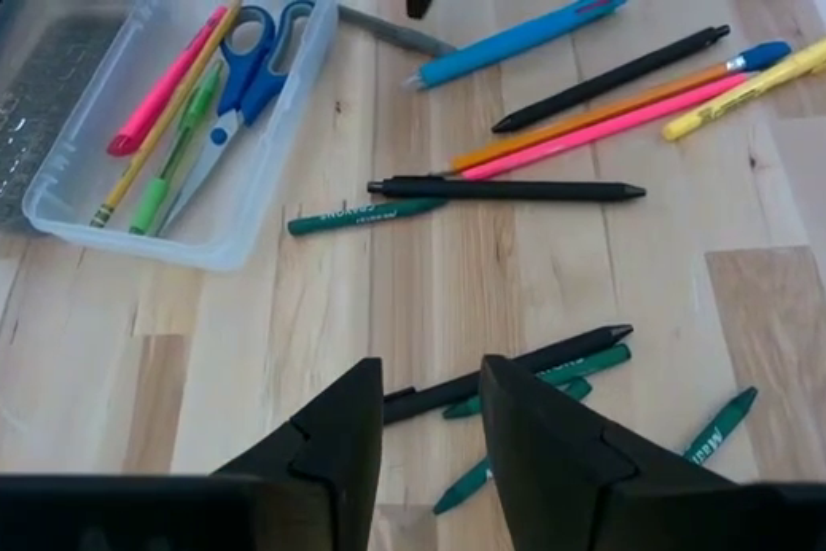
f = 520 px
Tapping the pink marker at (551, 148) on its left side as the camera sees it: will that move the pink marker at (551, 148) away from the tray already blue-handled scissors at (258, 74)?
yes

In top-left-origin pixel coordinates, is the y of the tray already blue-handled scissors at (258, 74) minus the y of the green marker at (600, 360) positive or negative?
negative

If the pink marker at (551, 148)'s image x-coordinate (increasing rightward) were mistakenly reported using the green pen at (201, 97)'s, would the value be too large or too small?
too small

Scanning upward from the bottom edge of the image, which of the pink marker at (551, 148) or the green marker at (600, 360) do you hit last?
the pink marker

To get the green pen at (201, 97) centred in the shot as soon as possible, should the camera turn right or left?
left

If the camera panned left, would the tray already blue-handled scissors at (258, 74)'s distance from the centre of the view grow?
no

